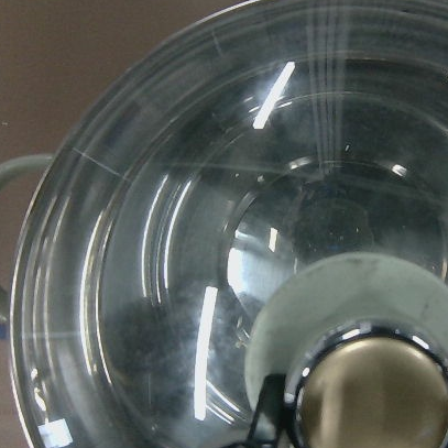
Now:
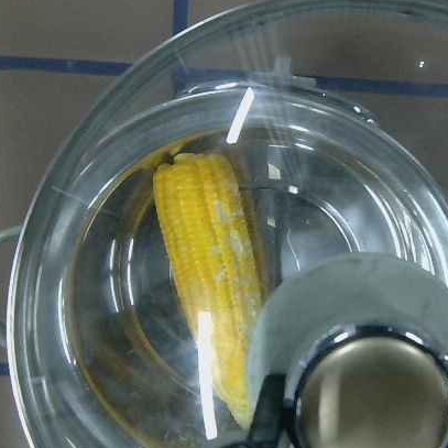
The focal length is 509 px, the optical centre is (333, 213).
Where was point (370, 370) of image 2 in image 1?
moved
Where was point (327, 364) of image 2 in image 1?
moved
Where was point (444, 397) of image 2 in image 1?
moved
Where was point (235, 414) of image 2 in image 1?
hidden
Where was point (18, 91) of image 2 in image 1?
out of view
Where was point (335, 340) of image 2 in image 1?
moved
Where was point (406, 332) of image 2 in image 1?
moved
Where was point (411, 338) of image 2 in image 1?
moved
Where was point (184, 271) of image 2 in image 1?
moved
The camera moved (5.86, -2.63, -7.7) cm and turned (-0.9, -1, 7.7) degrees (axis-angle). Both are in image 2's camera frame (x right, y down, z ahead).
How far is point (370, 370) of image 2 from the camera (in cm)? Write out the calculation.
In image 1: it moved, so can't triangulate
Estimated depth ≈ 13.6 cm
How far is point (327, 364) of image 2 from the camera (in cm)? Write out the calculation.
In image 1: it moved, so can't triangulate
Estimated depth ≈ 13.6 cm
